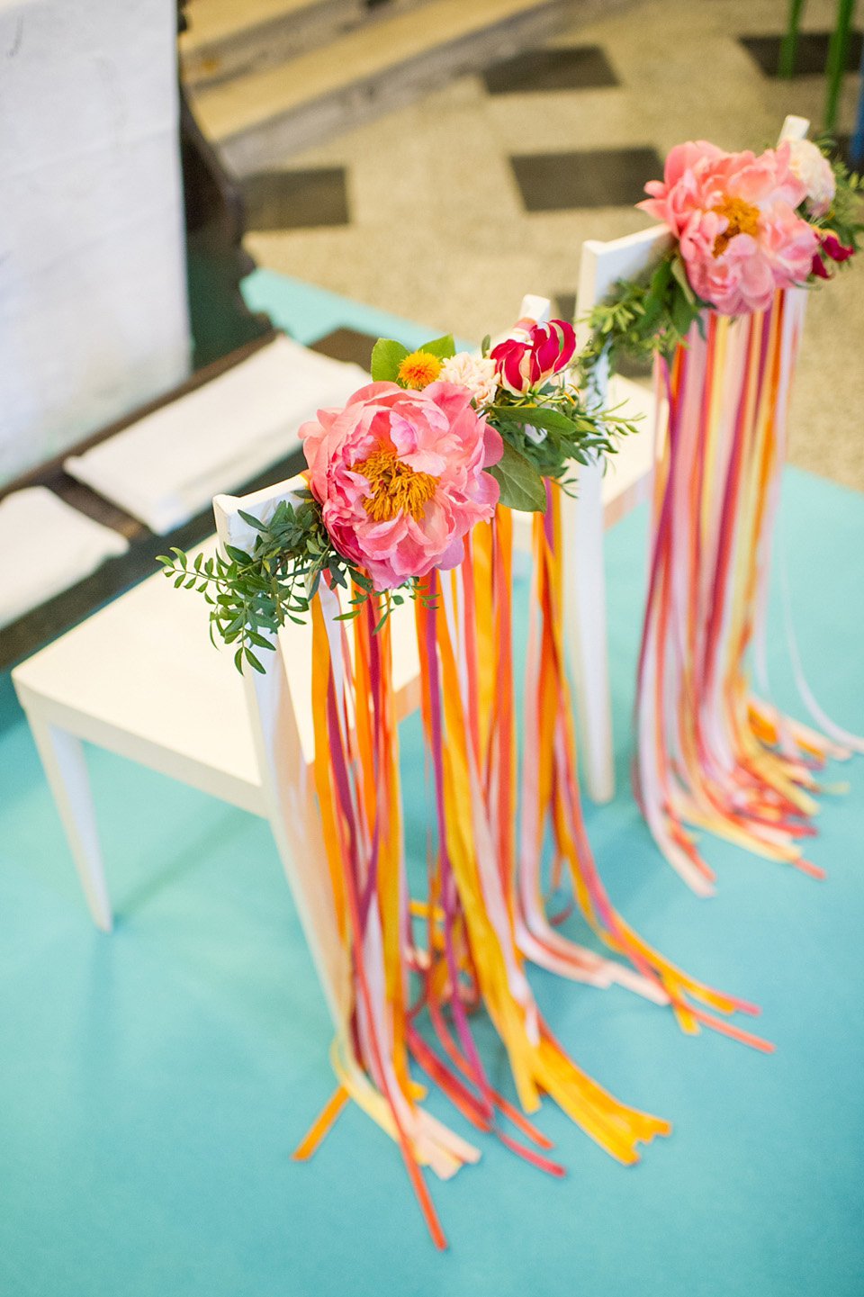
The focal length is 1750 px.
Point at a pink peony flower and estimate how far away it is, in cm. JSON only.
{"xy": [401, 478], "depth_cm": 134.6}
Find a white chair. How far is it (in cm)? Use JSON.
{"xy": [610, 496], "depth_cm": 193.7}
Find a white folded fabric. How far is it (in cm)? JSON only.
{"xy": [217, 434], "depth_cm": 224.5}
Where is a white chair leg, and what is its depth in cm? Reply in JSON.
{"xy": [588, 629], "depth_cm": 188.9}
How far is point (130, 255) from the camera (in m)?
2.263
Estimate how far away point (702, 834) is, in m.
2.021
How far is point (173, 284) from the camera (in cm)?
236.4
